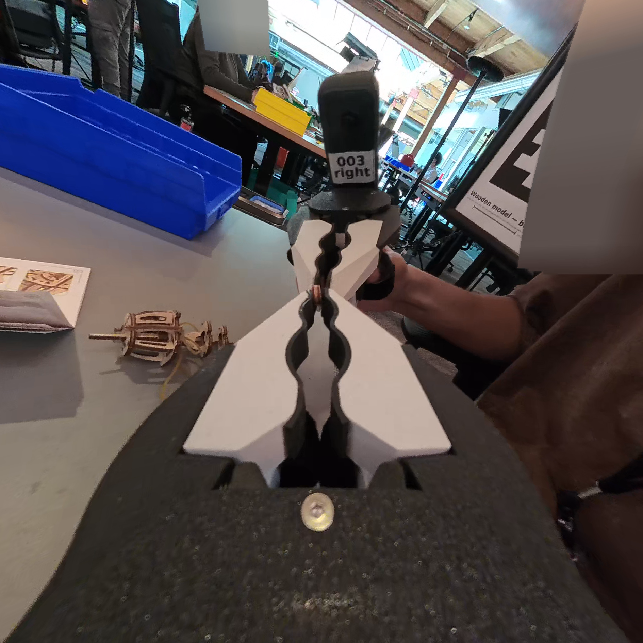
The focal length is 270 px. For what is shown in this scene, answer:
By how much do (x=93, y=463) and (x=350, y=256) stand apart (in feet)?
0.691

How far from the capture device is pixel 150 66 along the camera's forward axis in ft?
4.924

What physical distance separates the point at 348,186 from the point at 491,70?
376.8 cm

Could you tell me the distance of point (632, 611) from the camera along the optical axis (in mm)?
171

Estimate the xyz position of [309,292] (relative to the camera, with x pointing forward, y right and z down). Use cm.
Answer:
(13.2, -0.6, -1.5)

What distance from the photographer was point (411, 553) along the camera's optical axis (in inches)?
1.76

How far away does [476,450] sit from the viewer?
0.064 m

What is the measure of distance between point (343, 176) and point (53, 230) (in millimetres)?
335

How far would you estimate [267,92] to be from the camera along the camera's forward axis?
1.373m

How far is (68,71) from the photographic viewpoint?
4.449 feet

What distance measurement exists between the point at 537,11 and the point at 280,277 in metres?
4.523

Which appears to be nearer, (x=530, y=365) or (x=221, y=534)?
(x=221, y=534)

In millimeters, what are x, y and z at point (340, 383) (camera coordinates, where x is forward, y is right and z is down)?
(82, 6, 18)

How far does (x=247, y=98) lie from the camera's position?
154.4 centimetres

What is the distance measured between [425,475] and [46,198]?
51.2cm

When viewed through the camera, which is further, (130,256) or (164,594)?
(130,256)

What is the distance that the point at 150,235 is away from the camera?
387mm

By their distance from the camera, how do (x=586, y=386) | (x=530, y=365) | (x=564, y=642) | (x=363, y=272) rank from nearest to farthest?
1. (x=564, y=642)
2. (x=363, y=272)
3. (x=586, y=386)
4. (x=530, y=365)

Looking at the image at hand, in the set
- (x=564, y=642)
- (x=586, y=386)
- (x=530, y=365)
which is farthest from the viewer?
(x=530, y=365)

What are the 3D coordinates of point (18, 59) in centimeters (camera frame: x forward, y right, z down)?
(178.3, -196.7, -170.8)

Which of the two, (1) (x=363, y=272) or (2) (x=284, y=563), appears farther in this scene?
(1) (x=363, y=272)

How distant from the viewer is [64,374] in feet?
0.676

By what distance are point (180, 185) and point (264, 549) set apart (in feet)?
1.394
